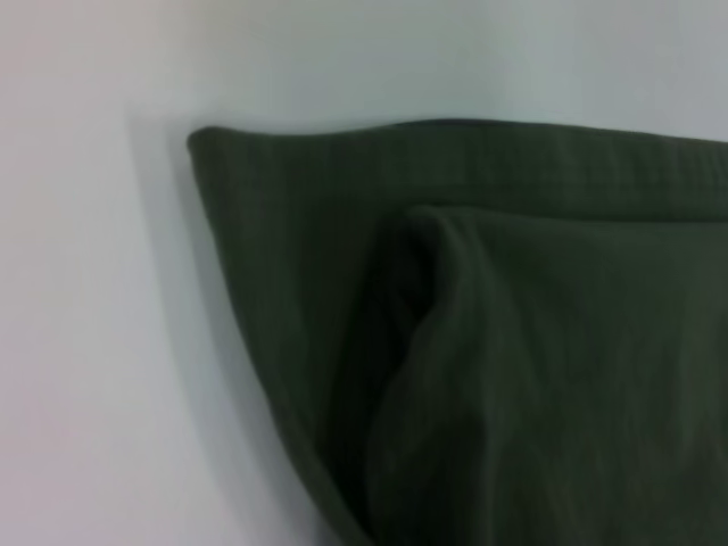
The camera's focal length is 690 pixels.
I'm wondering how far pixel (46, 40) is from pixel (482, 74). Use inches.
about 5.6 in
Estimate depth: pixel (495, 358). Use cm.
about 20.1 cm
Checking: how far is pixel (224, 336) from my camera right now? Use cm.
about 17.5 cm
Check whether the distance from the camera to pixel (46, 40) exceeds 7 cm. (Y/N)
Y
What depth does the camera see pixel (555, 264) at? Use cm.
about 23.2 cm
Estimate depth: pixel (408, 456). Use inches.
about 7.2 in
